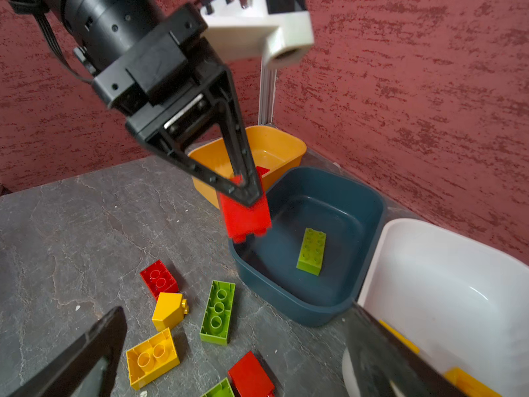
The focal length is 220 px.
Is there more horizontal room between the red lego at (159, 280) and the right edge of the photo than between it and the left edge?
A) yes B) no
A) yes
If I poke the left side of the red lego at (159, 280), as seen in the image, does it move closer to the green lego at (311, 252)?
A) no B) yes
B) yes
